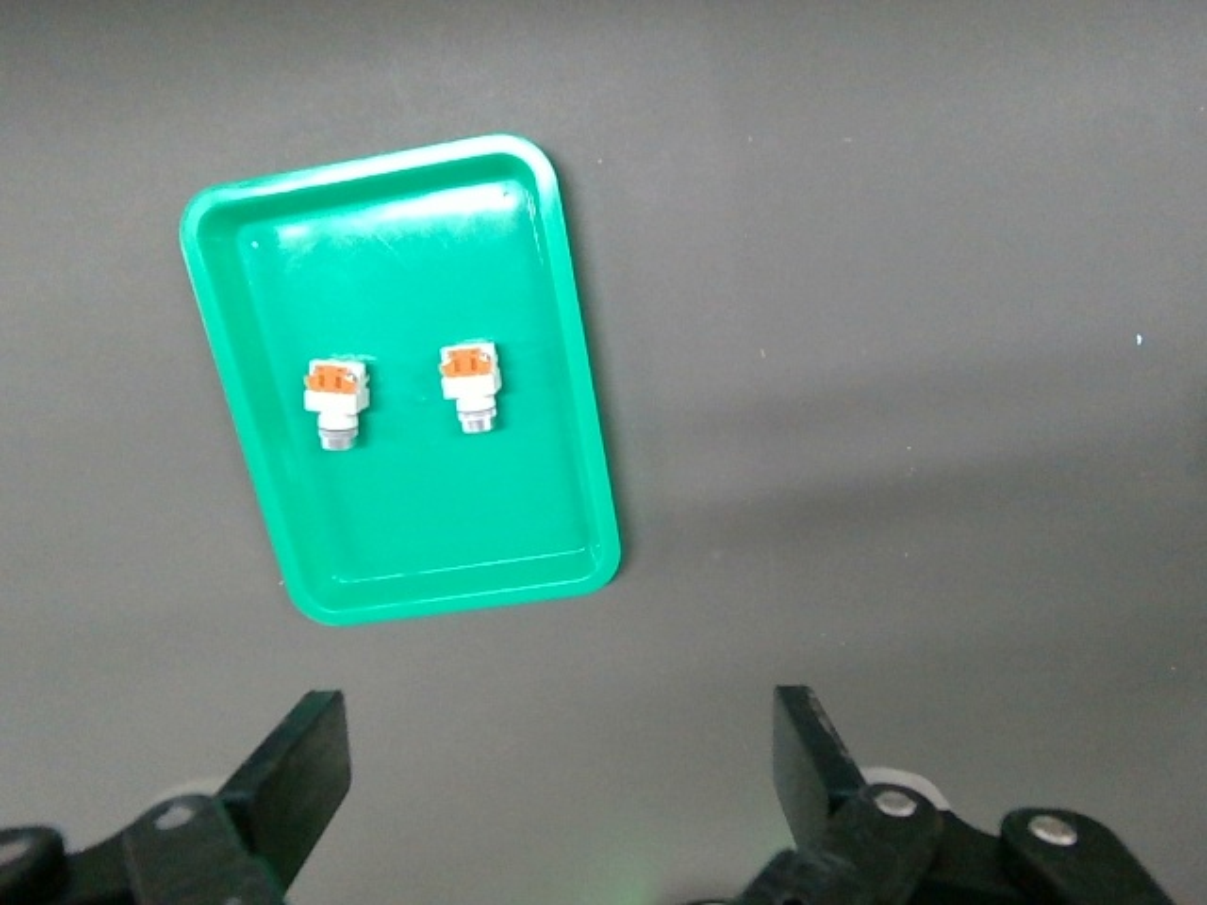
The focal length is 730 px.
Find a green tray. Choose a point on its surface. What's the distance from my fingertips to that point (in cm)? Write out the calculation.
Where the fingertips would meet: at (563, 736), depth ~ 16.4 cm
Green tray: at (380, 263), depth ~ 52.4 cm
Forward = object depth - fingertip depth = 52.4 - 16.4 = 36.0 cm
Right of the fingertips ~ -15.4 cm
Down from the fingertips ~ -20.4 cm
Total distance = sqrt(forward**2 + right**2 + down**2) = sqrt(36.0**2 + (-15.4)**2 + (-20.4)**2) = 44.2 cm
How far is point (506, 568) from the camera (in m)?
0.579
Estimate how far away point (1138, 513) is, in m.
0.550
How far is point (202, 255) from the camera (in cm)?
50.1
